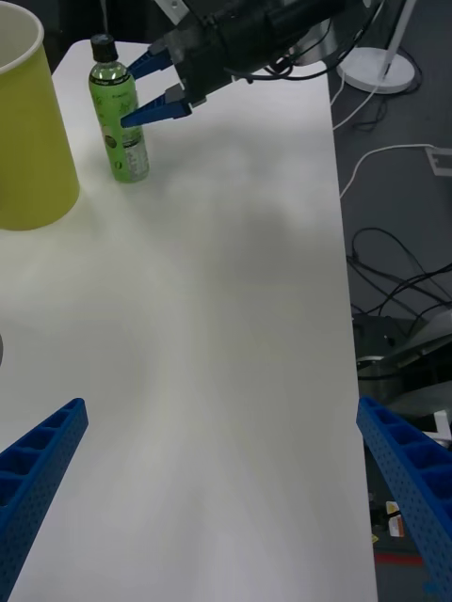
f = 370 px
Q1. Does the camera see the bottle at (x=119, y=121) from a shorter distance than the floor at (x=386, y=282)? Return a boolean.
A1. true

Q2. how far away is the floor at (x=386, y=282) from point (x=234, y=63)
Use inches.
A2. It comes to 50.2 in.

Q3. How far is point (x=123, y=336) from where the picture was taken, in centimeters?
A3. 45.9 cm.

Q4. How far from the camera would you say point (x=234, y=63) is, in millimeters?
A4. Roughly 398 mm.

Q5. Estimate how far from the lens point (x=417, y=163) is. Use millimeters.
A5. Point (x=417, y=163) sits about 1853 mm away.

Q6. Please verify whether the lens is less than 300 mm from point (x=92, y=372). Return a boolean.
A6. false

